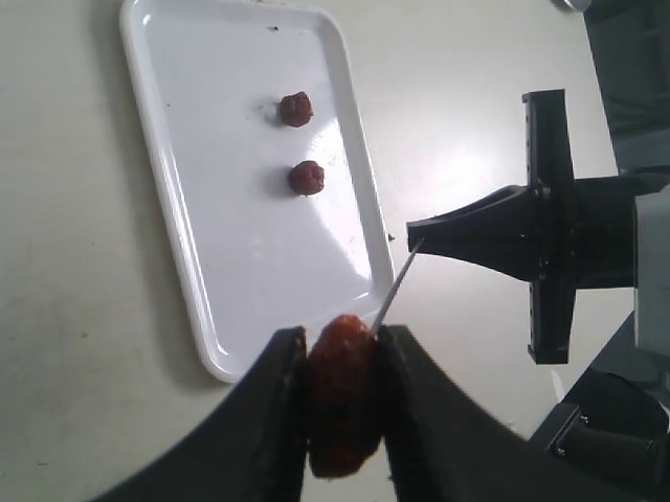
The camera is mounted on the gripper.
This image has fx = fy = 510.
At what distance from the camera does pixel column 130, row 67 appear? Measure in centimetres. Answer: Depth: 31.3cm.
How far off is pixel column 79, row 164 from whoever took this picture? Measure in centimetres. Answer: I'd estimate 29.2cm.
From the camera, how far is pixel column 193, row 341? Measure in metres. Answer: Pixel column 193, row 341 sits about 0.327m away.
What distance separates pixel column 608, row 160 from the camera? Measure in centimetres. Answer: Estimated at 87.6cm.
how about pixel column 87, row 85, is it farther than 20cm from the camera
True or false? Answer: true
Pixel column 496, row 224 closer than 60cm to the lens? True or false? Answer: true
